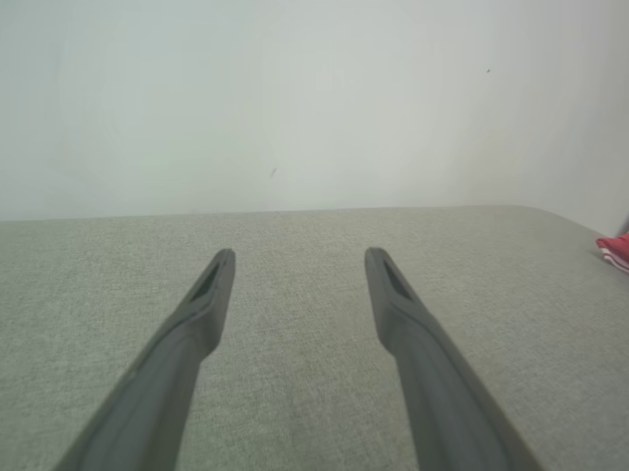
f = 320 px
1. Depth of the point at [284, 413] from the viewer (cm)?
14.1 cm
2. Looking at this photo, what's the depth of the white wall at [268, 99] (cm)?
46.1 cm
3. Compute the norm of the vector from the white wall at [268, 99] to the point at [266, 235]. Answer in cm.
25.6 cm
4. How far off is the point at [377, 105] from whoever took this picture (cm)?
53.4 cm
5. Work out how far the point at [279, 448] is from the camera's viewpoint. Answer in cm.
12.8 cm
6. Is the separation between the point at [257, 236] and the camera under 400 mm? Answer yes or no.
Yes
